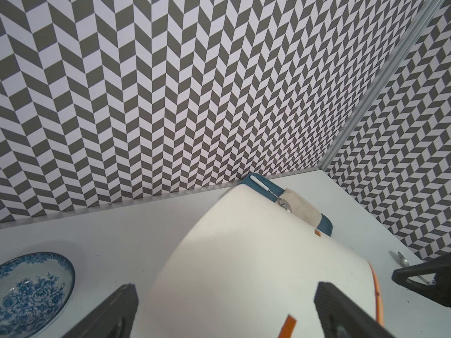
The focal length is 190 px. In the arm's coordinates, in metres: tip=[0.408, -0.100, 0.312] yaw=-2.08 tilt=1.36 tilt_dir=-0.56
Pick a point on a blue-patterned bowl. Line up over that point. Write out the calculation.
Blue-patterned bowl: pixel (17, 298)
Going straight down, the gripper lands: below the picture
Error right in the picture ≈ -0.250 m
Error up in the picture ≈ 0.076 m
Picture right, in the arm's axes = (cos(yaw), sin(yaw)) = (cos(-2.08), sin(-2.08)) = (-0.487, -0.873)
Picture up, in the arm's axes = (-sin(yaw), cos(yaw)) = (0.873, -0.487)
Move = error right × picture right + error up × picture up = -0.250 × (-0.487, -0.873) + 0.076 × (0.873, -0.487) = (0.188, 0.181) m
Goal = tip + move = (0.408, -0.100) + (0.188, 0.181) = (0.596, 0.081) m
Distance to move = √(0.188² + 0.181²) = 0.261 m
Already lined up (within 0.02 m)? 0.261 ≥ 0.02, so no
